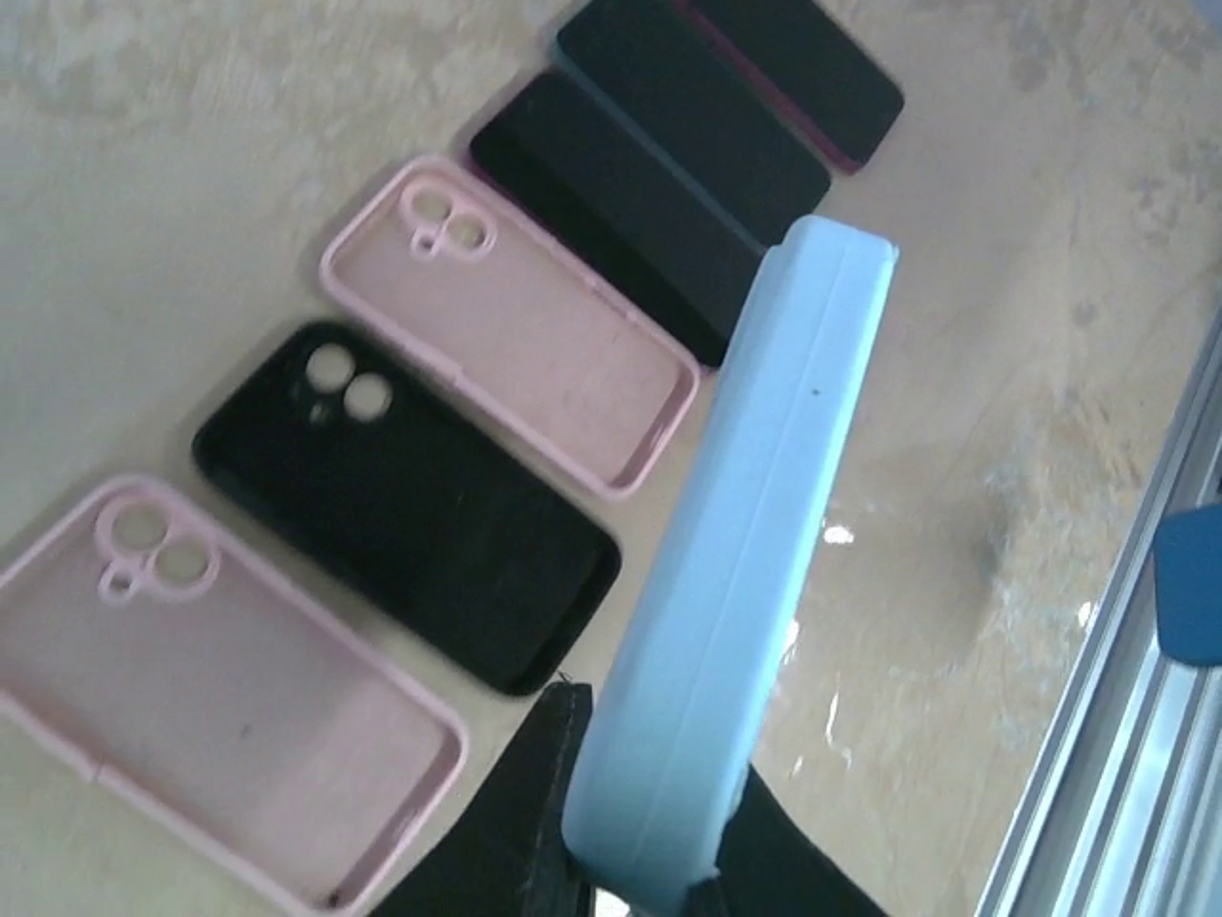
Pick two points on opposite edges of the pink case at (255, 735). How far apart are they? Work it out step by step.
Real span ≈ 15.3 cm
Edges: (26, 552), (399, 851)
Span in the image = √((399 − 26)² + (851 − 552)²) = 478 px
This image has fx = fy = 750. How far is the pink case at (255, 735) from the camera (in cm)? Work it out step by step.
Distance from the camera = focal length × real span / span in the image = 750 × 15.3 / 478 = 24.0 cm
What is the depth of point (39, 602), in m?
0.233
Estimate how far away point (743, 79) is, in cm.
37.8
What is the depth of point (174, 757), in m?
0.236
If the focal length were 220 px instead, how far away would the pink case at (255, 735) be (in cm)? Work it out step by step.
Distance from the camera = focal length × real span / span in the image = 220 × 15.3 / 478 = 7.0 cm
